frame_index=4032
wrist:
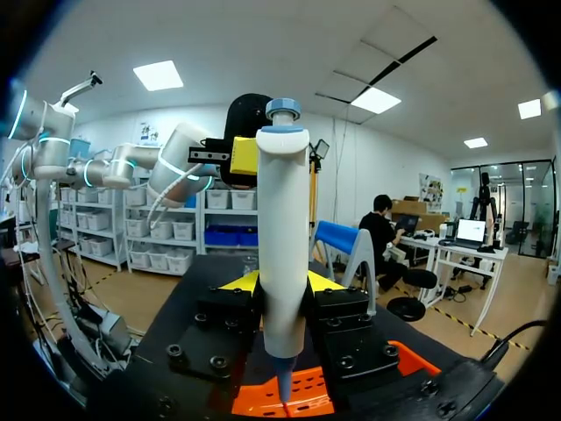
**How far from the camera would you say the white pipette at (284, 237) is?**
It's 0.08 meters away.

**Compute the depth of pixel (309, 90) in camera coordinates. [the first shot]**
It's 2.23 meters away.

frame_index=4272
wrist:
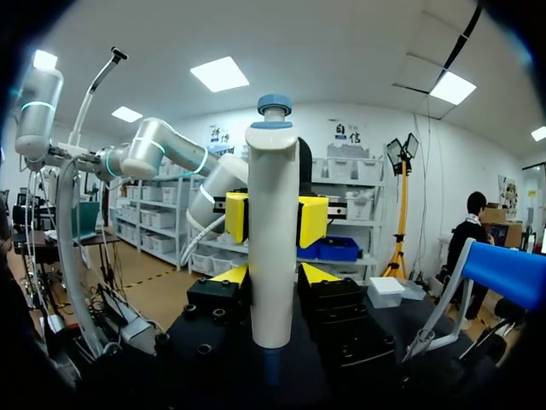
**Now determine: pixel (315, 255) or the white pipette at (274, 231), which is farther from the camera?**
Pixel (315, 255) is farther.

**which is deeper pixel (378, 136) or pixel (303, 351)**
Pixel (378, 136) sits farther back.

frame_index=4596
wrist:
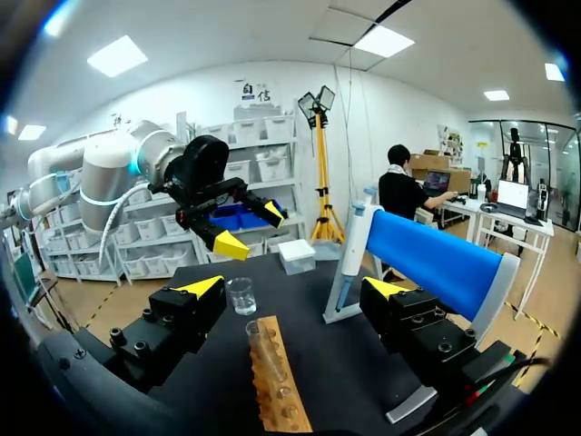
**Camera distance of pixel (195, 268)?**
Roughly 0.68 meters from the viewpoint.

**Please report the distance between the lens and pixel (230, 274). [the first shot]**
Roughly 0.77 meters from the viewpoint.

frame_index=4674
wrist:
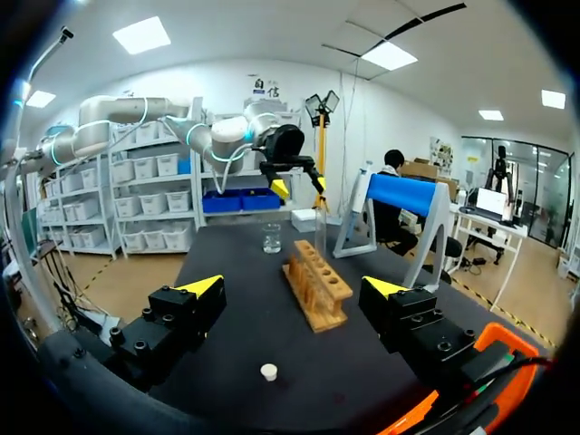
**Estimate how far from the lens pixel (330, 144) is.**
About 2.68 meters.

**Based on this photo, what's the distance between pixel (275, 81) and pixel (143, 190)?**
They're about 2.37 meters apart.

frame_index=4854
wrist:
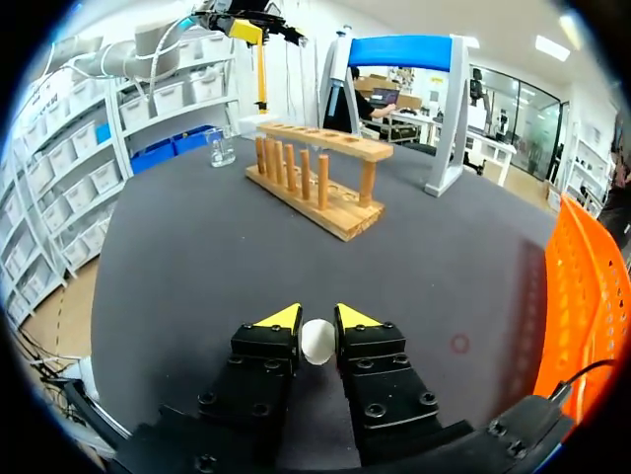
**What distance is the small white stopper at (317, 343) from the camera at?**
The small white stopper at (317, 343) sits about 0.09 meters away.

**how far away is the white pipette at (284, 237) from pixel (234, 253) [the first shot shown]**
Roughly 2.47 meters.

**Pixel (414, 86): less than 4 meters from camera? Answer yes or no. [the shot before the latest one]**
Yes

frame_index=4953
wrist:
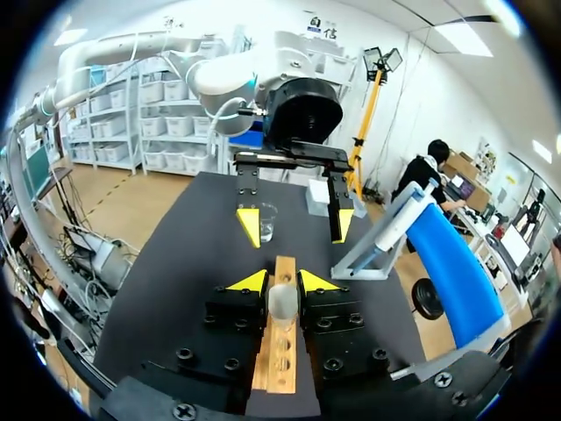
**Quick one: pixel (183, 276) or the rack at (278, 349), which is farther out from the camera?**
Pixel (183, 276) is the more distant one.

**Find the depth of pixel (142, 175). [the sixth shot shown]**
About 1.92 meters from the camera.

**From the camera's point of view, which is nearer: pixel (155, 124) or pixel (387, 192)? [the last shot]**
That would be pixel (155, 124).

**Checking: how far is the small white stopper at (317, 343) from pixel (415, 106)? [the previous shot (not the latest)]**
The distance is about 3.94 meters.

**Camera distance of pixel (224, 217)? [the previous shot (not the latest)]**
Roughly 0.25 meters from the viewpoint.

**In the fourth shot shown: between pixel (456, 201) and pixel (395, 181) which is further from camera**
Pixel (456, 201) is further.

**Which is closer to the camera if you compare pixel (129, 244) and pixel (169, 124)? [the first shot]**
pixel (129, 244)

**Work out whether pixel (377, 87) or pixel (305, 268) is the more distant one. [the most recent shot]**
Pixel (377, 87) is further.

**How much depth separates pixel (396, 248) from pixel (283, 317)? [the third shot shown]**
Around 0.19 meters deeper.

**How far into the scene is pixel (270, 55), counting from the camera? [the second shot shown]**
The camera is 1.51 meters from pixel (270, 55).

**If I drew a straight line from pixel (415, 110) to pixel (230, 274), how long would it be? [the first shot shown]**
3.29 meters or so.

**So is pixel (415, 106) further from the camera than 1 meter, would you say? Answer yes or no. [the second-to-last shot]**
Yes

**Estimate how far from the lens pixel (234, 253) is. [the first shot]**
Depth: 2.38 meters.

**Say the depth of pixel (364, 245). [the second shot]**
2.14 meters, roughly.

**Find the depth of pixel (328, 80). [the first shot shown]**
Roughly 1.92 meters.

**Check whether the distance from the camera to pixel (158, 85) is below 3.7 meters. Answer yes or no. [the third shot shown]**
Yes

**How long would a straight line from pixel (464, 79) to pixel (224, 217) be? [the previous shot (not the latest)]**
Best guess: 0.40 meters.

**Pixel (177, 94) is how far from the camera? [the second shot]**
Looks like 2.18 meters.

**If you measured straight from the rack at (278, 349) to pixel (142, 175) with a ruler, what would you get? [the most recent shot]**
Around 2.63 meters, point to point.

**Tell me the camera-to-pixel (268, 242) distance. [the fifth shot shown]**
That's 0.21 meters.

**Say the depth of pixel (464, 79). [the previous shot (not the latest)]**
It's about 0.19 meters away.

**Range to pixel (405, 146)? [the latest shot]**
2.23 meters from the camera.

